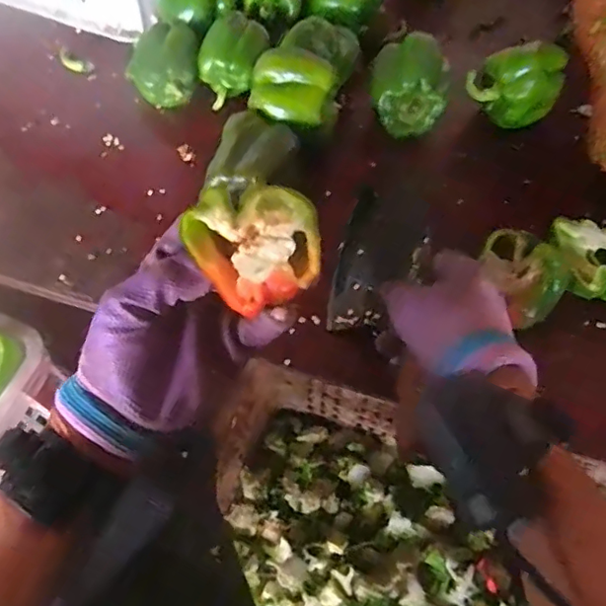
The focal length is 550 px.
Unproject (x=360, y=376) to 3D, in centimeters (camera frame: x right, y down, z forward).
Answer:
(4.1, 5.2, 39.3)

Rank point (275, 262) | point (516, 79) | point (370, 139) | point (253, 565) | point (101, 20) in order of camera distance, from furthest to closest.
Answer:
1. point (253, 565)
2. point (101, 20)
3. point (370, 139)
4. point (516, 79)
5. point (275, 262)

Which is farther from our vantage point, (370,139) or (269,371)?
(269,371)

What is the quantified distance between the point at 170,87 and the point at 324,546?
0.515 m

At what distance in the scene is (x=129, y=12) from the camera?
57.4 cm

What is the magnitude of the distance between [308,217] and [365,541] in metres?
0.501

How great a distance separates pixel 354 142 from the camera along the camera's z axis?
0.542 metres

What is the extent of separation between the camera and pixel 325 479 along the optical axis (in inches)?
27.65

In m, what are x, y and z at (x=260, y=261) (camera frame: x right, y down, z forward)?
(-0.020, -0.020, 0.263)

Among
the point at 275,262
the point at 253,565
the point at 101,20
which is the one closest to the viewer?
the point at 275,262

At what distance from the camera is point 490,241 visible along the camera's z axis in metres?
0.421

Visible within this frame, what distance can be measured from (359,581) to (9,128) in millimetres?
590

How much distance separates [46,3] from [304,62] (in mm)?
358

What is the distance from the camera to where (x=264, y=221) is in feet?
0.884

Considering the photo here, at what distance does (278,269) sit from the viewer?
0.859ft

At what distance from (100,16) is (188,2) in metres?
0.120

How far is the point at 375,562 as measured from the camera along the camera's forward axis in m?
0.628

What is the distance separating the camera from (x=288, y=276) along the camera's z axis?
263mm

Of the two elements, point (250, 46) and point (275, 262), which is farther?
point (250, 46)

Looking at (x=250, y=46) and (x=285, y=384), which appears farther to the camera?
(x=285, y=384)

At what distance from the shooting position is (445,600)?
2.068ft

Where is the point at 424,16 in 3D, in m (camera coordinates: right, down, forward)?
(0.150, -0.353, 0.681)

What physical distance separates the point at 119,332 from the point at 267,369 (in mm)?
364
